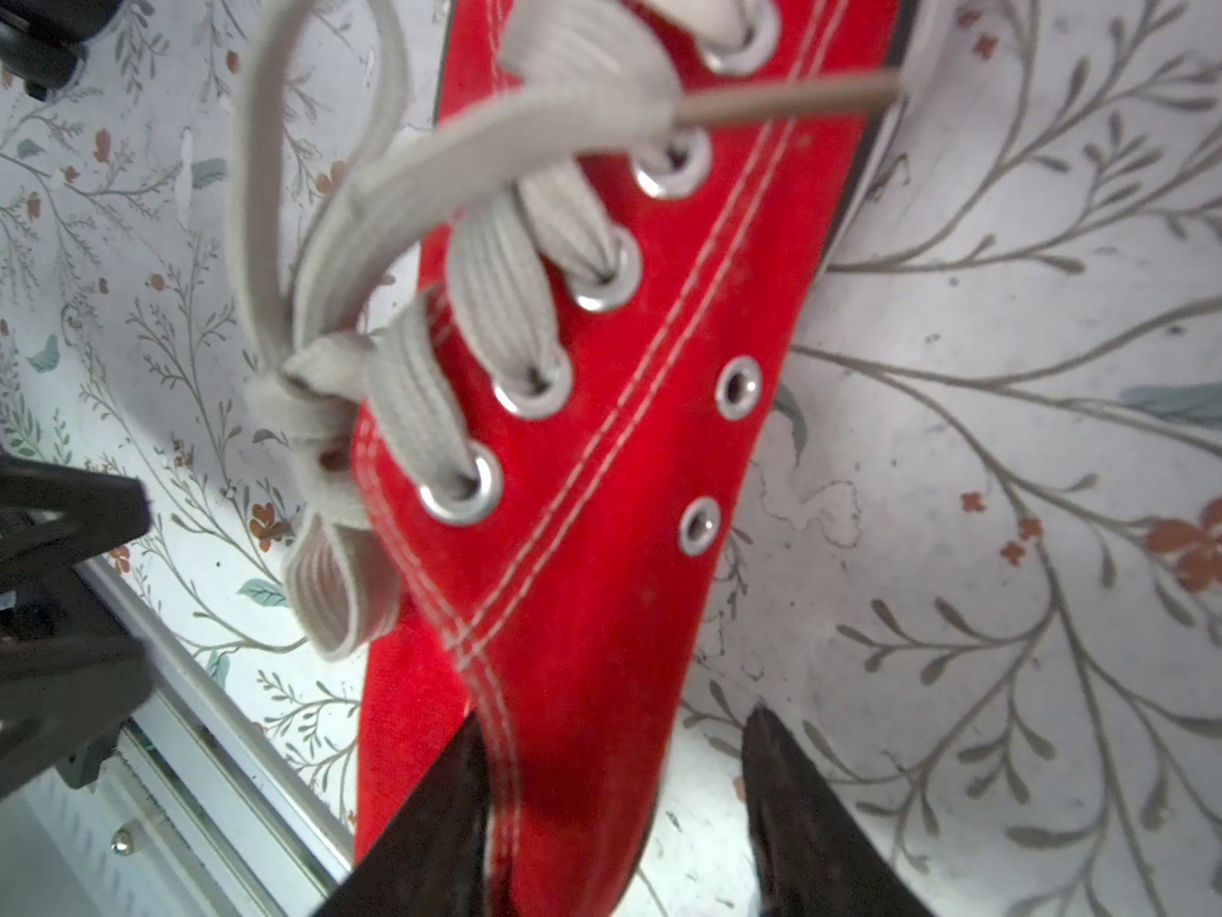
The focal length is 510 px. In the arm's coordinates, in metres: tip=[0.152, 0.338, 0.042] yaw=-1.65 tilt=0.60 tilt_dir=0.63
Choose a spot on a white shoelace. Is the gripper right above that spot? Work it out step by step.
White shoelace: at (596, 97)
Going straight down, the gripper lands at: (626, 741)
Offset right in the image ≈ 0.008 m, after correcting for the viewing angle (in raw pixels, the point is left of the landing spot)
Offset up in the image ≈ 0.091 m
Image right, in the arm's axes = (cos(yaw), sin(yaw)) = (cos(-1.65), sin(-1.65)) = (-0.079, -0.997)
Image up, in the arm's axes = (-sin(yaw), cos(yaw)) = (0.997, -0.079)
Move = offset right · image right + offset up · image up = 0.008 · (-0.079, -0.997) + 0.091 · (0.997, -0.079) = (0.090, -0.015) m
Target = tip + move = (0.152, 0.338) + (0.090, -0.015) = (0.242, 0.323) m
Distance to move = √(0.090² + (-0.015)²) = 0.091 m
Lined up (within 0.02 m)? 0.091 ≥ 0.02, so no
